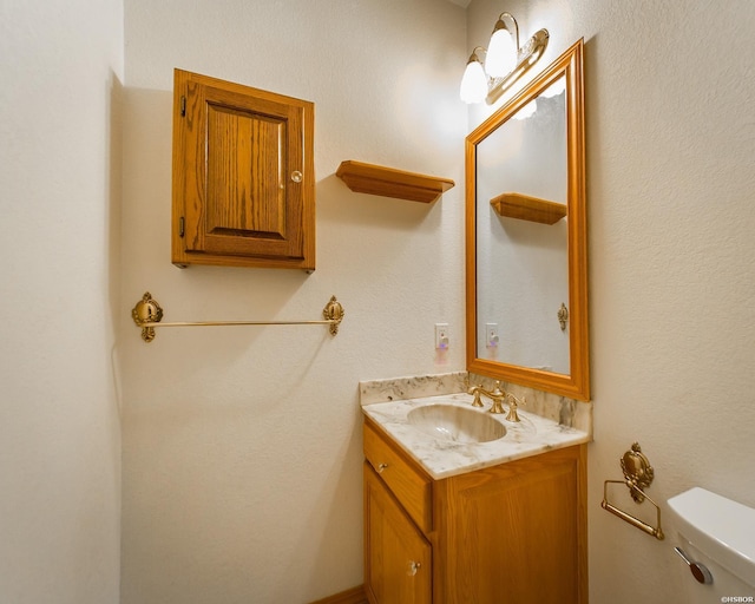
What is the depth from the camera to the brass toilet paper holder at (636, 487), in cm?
77.0
